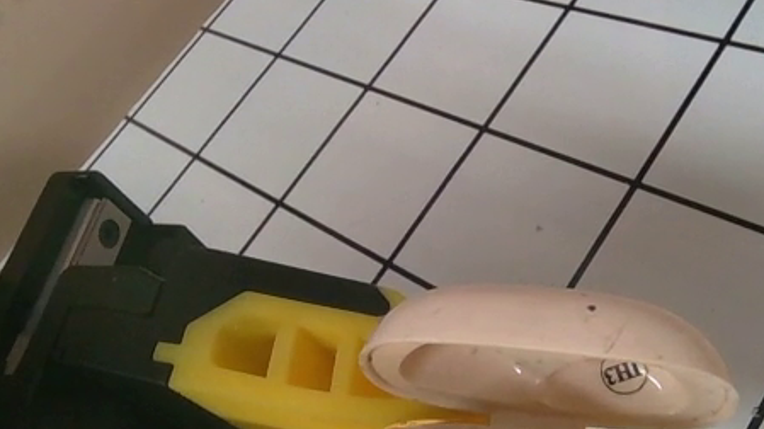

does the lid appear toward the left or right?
Right

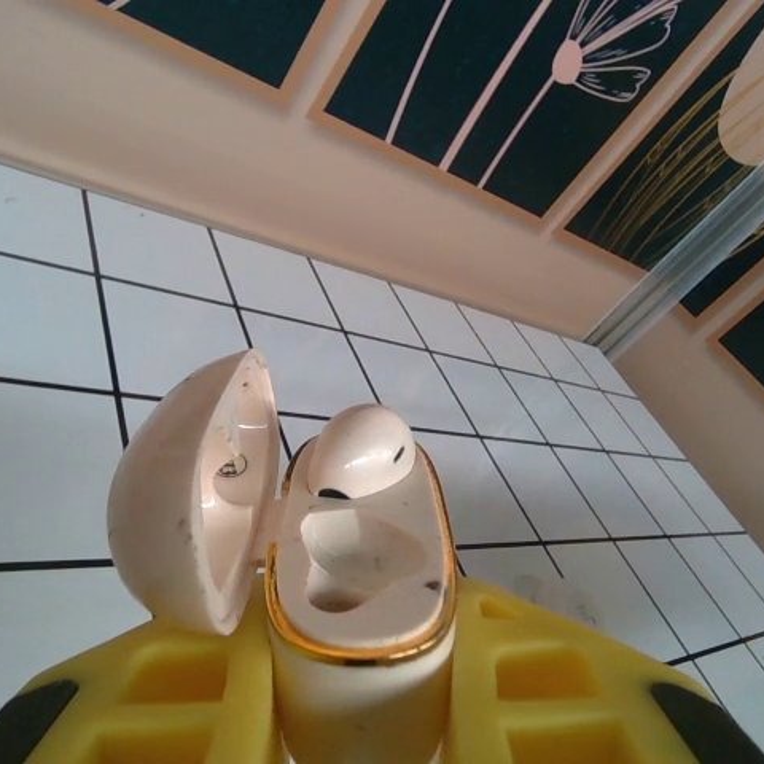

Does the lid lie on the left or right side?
Left

